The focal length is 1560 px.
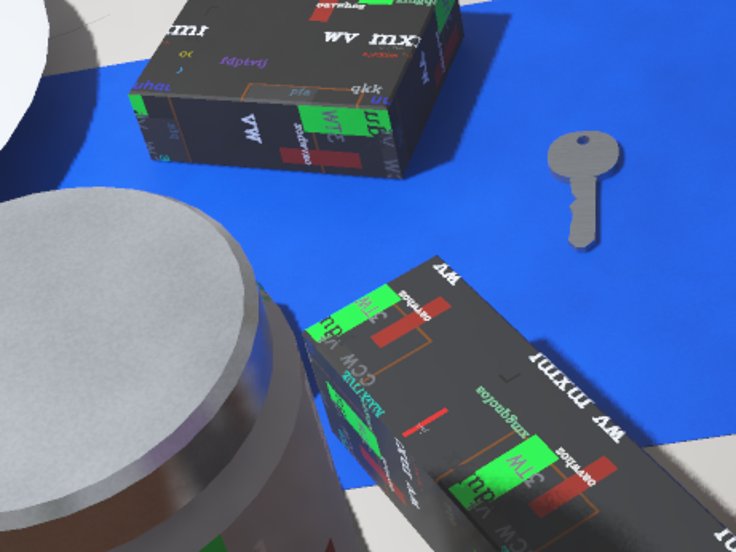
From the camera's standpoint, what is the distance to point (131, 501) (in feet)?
0.770

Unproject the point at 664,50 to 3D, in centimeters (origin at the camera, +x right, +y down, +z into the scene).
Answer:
(9.5, -7.3, 50.1)

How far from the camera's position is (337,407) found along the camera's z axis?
1.282 feet

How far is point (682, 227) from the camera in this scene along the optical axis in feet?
1.452

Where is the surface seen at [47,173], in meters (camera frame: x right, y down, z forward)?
(-0.105, -0.034, 0.513)

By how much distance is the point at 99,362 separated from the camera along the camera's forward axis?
9.82 inches

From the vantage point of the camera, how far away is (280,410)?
259mm

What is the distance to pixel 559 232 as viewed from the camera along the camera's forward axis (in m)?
0.450

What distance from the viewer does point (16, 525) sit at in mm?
230

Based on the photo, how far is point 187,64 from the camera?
49.3 centimetres

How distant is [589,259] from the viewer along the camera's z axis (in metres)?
0.440

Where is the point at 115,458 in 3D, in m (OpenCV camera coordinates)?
(-0.038, 0.027, 0.234)

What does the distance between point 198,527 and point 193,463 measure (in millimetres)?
12
